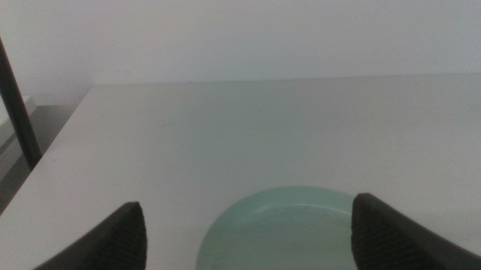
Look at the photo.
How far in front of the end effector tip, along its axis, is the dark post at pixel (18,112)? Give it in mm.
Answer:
297
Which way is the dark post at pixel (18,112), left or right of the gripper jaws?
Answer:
left
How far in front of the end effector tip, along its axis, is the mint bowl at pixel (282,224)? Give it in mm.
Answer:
165
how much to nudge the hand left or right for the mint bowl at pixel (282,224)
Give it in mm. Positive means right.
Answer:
+35
